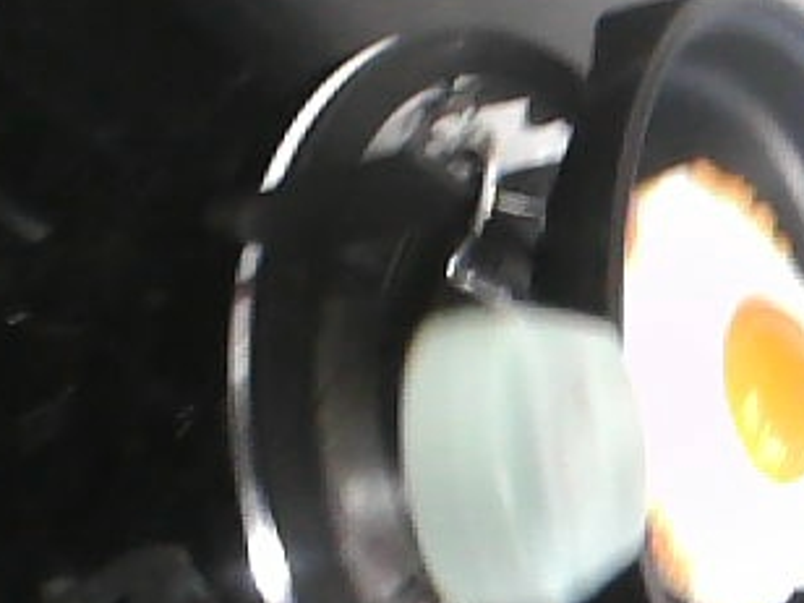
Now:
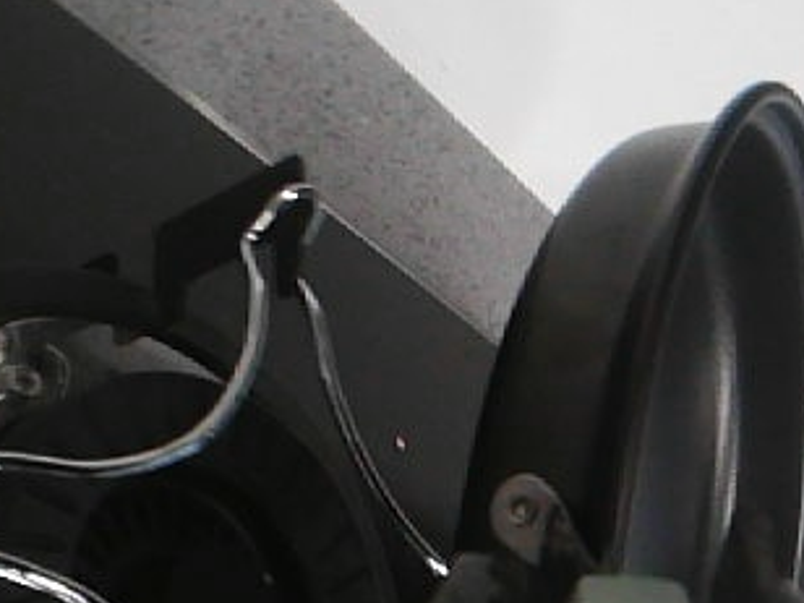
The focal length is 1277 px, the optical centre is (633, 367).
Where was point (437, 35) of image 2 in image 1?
out of view
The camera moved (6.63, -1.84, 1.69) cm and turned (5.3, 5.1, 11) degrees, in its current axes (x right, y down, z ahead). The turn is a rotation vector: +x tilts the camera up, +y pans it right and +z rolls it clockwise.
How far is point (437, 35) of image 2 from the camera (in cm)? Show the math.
Same point in image 1: out of view, so can't triangulate
Estimated depth ≈ 49.7 cm
